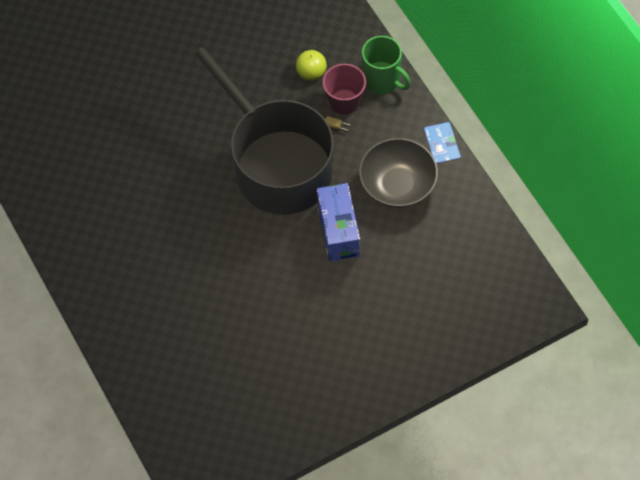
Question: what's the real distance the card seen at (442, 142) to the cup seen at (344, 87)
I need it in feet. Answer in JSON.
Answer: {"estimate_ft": 0.8}

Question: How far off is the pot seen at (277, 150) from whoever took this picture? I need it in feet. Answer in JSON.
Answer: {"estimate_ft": 12.0}

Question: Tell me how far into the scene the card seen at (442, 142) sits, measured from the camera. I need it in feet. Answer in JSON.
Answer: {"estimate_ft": 12.0}

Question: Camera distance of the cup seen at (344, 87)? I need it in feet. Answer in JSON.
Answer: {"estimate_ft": 12.2}

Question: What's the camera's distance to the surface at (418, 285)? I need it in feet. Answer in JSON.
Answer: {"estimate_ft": 11.5}

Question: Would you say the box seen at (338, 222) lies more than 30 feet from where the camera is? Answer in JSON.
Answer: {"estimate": false}

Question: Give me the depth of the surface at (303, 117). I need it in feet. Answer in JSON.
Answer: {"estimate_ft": 11.9}

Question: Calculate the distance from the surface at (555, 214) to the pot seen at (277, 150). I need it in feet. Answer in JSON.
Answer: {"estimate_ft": 3.2}

